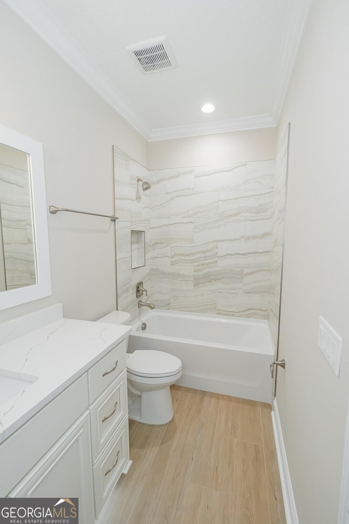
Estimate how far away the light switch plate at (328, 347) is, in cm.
73.0
